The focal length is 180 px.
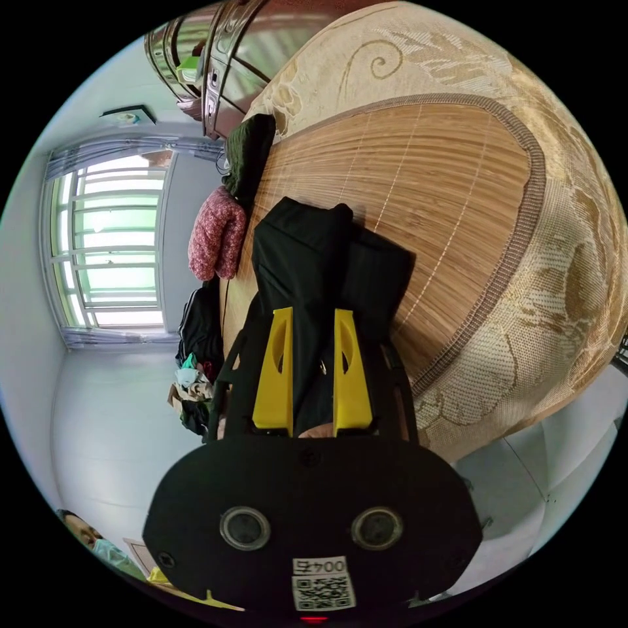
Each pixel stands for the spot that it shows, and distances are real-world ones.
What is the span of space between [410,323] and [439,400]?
63 millimetres

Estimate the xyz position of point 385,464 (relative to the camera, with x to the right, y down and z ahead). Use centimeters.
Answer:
(2.2, 4.3, 4.1)

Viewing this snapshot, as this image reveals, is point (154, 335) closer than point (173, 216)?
No

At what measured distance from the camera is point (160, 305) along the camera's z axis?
1982 mm

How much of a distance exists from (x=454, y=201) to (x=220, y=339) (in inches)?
41.39

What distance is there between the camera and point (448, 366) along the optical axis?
0.339 feet

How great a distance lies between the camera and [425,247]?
0.368ft

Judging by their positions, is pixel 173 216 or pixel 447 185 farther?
pixel 173 216

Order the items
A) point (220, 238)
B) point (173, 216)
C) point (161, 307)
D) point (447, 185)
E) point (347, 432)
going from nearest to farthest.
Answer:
point (347, 432)
point (447, 185)
point (220, 238)
point (173, 216)
point (161, 307)

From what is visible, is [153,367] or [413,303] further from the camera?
[153,367]

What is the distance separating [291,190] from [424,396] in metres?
0.367

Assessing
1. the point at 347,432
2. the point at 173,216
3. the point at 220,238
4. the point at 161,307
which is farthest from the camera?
the point at 161,307

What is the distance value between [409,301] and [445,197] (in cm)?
8.5

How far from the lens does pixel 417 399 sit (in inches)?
4.78

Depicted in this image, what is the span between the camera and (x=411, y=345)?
0.421ft

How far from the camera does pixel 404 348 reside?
13.4 centimetres

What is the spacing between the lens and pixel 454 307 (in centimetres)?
9.9

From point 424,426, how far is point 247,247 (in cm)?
58.7

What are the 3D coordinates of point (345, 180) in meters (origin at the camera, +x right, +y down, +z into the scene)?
(0.041, -0.161, 0.174)

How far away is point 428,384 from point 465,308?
2.43 inches

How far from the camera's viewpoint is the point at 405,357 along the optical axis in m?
0.132

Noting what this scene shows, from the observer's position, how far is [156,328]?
2.139 metres

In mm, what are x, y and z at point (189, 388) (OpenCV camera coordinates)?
(-671, 382, 832)
